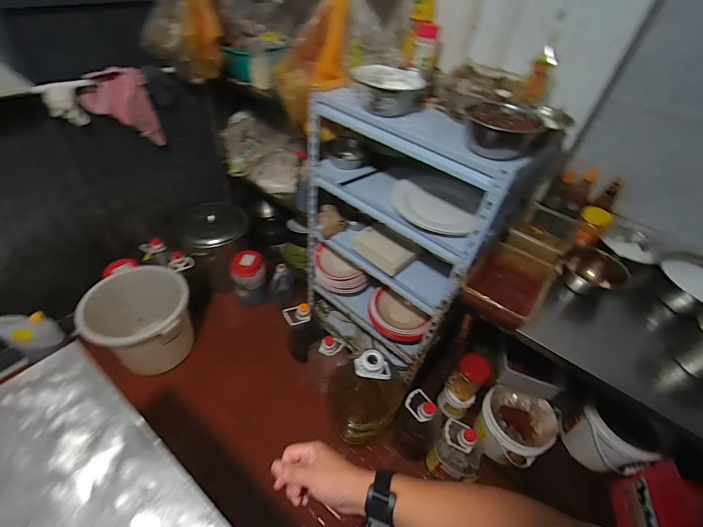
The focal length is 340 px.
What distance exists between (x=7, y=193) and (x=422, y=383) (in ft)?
5.572

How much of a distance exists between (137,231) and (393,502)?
5.439 feet

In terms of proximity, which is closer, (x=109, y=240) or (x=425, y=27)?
(x=425, y=27)

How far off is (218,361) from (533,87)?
1590 millimetres

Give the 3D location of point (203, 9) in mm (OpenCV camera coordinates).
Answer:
(-530, -911, 1204)

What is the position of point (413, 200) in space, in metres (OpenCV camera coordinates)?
(0.179, -0.182, 0.964)

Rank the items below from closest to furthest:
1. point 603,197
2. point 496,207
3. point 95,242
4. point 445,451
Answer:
point 496,207 → point 603,197 → point 445,451 → point 95,242

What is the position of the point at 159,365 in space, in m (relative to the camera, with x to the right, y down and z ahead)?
(-0.854, 0.455, 1.495)

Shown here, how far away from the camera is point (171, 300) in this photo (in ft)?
5.207

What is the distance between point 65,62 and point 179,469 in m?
1.473

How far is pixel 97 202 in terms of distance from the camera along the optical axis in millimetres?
1447

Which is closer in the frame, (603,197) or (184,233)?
(603,197)

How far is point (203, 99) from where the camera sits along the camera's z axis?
61.69 inches

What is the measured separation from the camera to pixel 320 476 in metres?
0.443

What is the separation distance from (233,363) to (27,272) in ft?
3.021

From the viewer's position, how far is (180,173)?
1611mm

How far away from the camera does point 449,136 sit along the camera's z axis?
0.763 metres

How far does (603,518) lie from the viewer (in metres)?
1.188

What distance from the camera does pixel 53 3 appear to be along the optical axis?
113.7cm

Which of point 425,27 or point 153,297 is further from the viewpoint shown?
point 153,297

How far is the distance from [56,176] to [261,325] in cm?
104.7

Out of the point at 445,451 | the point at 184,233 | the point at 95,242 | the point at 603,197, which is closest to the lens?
the point at 603,197

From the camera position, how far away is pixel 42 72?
3.843 feet
